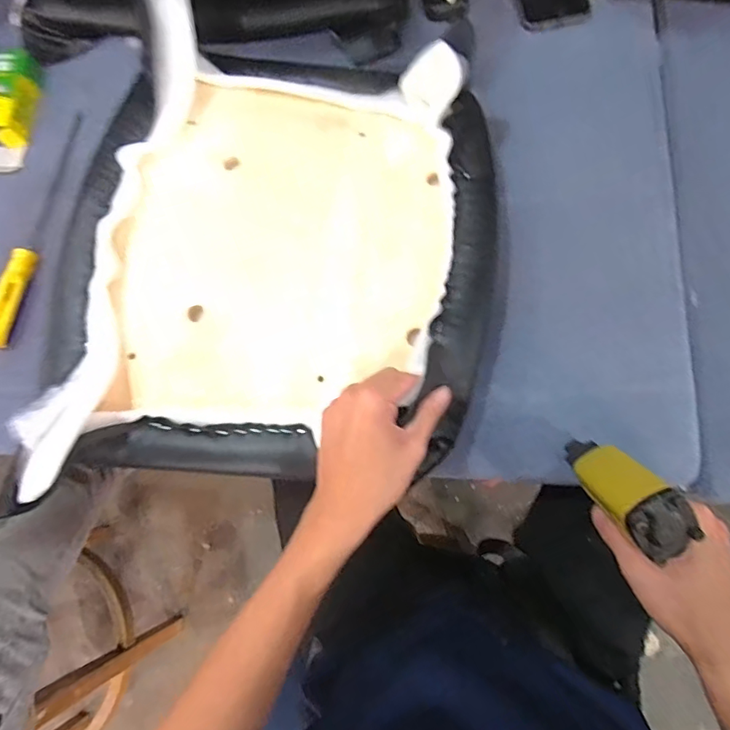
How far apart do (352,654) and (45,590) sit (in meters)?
0.48

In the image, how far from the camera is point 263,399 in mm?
466

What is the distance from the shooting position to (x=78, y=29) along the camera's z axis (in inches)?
25.27

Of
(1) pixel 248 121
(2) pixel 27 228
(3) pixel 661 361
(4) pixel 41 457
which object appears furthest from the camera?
(2) pixel 27 228

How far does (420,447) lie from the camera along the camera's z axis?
38.0 cm

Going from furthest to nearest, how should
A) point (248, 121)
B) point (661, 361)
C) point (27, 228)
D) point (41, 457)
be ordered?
point (27, 228) → point (248, 121) → point (661, 361) → point (41, 457)

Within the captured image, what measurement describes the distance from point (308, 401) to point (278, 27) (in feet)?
1.62

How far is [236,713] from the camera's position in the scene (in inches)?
12.29

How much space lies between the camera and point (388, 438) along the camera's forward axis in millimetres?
361

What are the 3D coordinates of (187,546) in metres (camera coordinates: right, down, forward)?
(-0.451, 0.460, 1.261)

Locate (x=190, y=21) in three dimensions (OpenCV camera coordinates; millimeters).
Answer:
(-184, -362, 504)

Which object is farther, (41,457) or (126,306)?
(126,306)

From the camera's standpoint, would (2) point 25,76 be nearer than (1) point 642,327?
No

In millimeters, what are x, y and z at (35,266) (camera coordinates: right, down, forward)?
(-377, -113, 562)

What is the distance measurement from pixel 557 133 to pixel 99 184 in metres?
0.51

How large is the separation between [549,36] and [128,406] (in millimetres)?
618

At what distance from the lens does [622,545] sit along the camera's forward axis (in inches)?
14.47

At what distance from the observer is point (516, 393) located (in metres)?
0.48

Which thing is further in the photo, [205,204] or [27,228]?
[27,228]

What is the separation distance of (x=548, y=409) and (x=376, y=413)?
0.21m

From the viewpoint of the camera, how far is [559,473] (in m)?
0.47

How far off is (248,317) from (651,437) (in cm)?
41.7

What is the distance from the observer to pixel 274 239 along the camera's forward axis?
50.3cm
